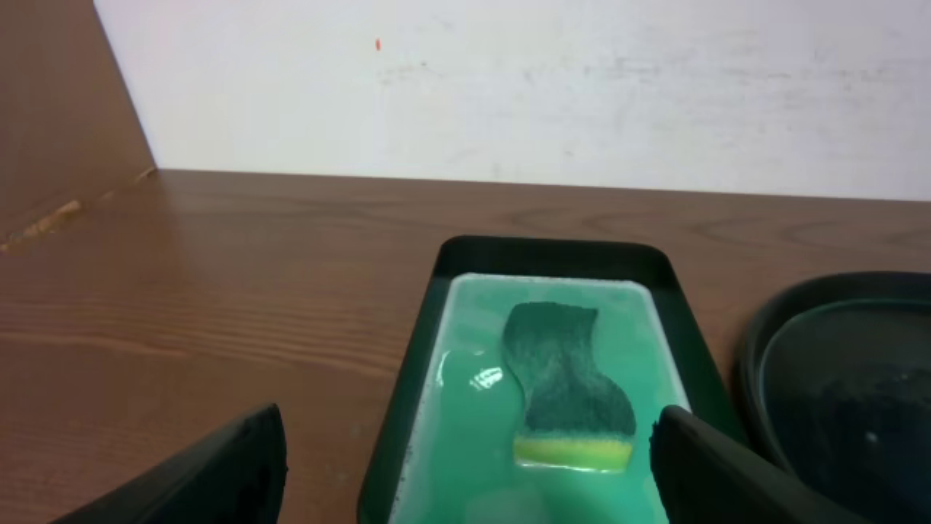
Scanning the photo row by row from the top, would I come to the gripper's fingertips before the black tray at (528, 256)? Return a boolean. False.
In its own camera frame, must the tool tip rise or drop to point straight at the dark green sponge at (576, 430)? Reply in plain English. Shift down.
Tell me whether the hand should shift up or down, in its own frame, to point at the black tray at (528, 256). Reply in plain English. Go down.
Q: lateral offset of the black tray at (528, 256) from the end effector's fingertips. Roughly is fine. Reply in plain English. It's 5 centimetres to the right.
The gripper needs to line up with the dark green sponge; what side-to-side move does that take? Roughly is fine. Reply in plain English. From here, 6 centimetres to the right.
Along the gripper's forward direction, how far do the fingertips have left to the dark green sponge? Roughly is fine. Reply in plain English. The dark green sponge: 12 centimetres.
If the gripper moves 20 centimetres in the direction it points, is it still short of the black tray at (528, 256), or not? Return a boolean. True
